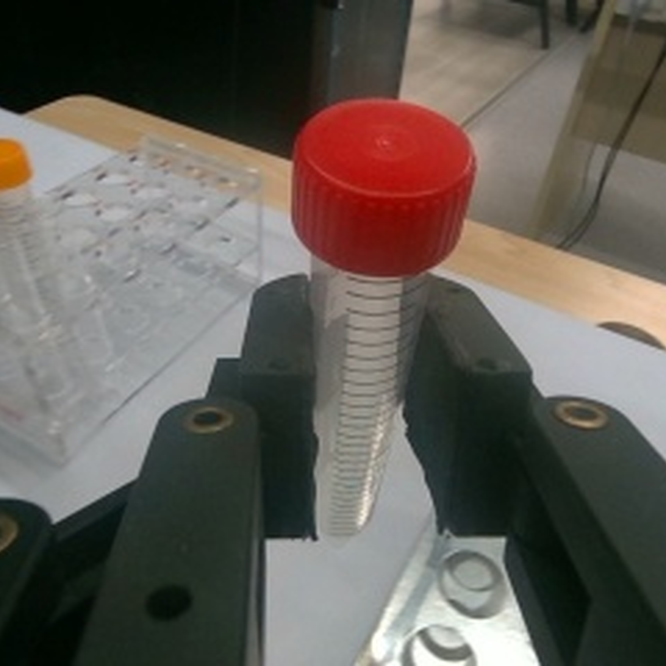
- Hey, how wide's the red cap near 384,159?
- 18mm
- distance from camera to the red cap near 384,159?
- 61mm
